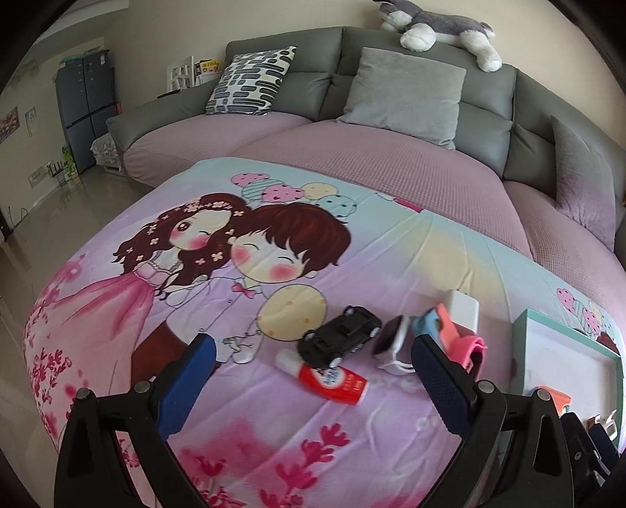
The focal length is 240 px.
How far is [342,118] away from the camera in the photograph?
0.70 meters

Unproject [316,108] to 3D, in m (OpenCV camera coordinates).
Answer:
(0.021, -0.703, 0.877)

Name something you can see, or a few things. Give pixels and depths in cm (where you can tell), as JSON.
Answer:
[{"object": "cartoon-print blanket", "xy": [274, 410], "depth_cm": 16.2}, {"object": "grey sofa", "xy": [489, 97]}]

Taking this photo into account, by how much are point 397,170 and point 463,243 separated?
237 mm

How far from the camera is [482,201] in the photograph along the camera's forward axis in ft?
1.34

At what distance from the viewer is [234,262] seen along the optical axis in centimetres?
26.4

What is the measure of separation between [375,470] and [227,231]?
0.30 metres

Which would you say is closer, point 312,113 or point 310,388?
point 310,388

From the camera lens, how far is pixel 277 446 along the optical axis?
143mm

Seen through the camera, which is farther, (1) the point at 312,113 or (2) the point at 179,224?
(1) the point at 312,113

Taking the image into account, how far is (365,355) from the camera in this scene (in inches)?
7.79

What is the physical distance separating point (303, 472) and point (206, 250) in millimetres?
256

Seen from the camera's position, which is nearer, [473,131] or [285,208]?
[285,208]

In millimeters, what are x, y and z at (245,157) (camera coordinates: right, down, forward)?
(-158, -266, 514)

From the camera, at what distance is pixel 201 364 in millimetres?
92

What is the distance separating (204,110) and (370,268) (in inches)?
52.55

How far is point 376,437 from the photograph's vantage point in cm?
14.8

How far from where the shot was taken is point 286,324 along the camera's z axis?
218mm
